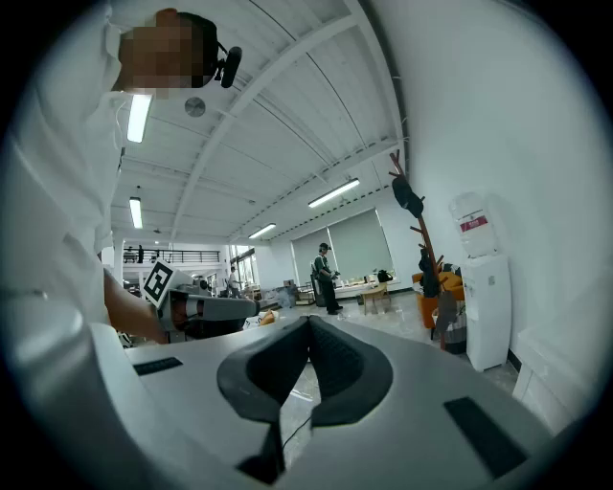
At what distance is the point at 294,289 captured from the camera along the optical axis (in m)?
5.194

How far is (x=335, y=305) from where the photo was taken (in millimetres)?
3420

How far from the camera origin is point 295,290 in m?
5.203

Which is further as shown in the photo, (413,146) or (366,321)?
(366,321)

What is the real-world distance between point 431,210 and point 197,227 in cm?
562.0

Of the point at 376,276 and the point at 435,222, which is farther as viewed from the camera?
the point at 376,276

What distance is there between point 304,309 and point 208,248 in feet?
12.809

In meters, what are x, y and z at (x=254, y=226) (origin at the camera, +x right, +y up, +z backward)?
(-1.625, 0.583, -4.114)

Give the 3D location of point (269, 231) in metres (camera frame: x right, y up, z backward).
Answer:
(-1.417, 0.533, -5.079)

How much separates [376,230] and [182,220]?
522.9 cm

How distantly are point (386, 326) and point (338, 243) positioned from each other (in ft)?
9.657

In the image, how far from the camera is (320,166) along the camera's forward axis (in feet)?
8.065

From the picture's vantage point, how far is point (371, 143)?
205.0 cm

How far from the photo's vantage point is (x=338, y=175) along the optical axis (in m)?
2.504

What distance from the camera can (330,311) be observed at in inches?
132.89

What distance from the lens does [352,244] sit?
4263 mm

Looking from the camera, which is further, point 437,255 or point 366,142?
point 437,255

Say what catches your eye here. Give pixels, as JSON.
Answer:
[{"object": "white water dispenser", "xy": [486, 306]}]
